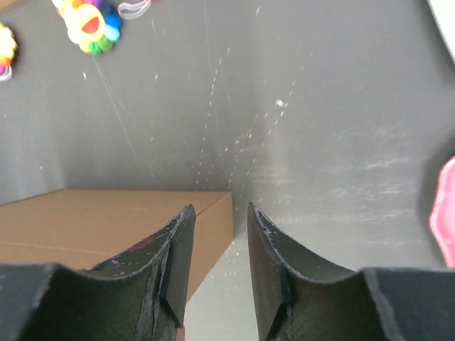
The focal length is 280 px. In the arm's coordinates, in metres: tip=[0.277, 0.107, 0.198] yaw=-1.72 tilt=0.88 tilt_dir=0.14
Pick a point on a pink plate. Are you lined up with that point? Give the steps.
Pink plate: at (443, 214)
Spot straight below the gripper: (272, 184)
Offset right in the picture ≈ 0.164 m
Offset up in the picture ≈ -0.022 m
Picture right, in the arm's axes = (cos(yaw), sin(yaw)) = (cos(-1.72), sin(-1.72)) = (-0.149, -0.989)
Picture up, in the arm's axes = (-sin(yaw), cos(yaw)) = (0.989, -0.149)
Move = offset right · picture right + offset up · picture up = 0.164 · (-0.149, -0.989) + (-0.022) · (0.989, -0.149) = (-0.046, -0.159) m
Target = tip + move = (0.277, 0.107) + (-0.046, -0.159) = (0.231, -0.052) m
Length of the move = √((-0.046)² + (-0.159)²) = 0.166 m
Lined up (within 0.02 m)? 0.166 ≥ 0.02, so no
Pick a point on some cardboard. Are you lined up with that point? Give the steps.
Cardboard: at (75, 227)
Spot straight below the gripper: (272, 184)
Offset right in the picture ≈ -0.157 m
Offset up in the picture ≈ -0.035 m
Picture right, in the arm's axes = (cos(yaw), sin(yaw)) = (cos(-1.72), sin(-1.72)) = (-0.149, -0.989)
Picture up, in the arm's axes = (-sin(yaw), cos(yaw)) = (0.989, -0.149)
Move = offset right · picture right + offset up · picture up = -0.157 · (-0.149, -0.989) + (-0.035) · (0.989, -0.149) = (-0.011, 0.160) m
Target = tip + move = (0.277, 0.107) + (-0.011, 0.160) = (0.266, 0.267) m
Length of the move = √((-0.011)² + 0.160²) = 0.160 m
Lined up (within 0.02 m)? 0.160 ≥ 0.02, so no
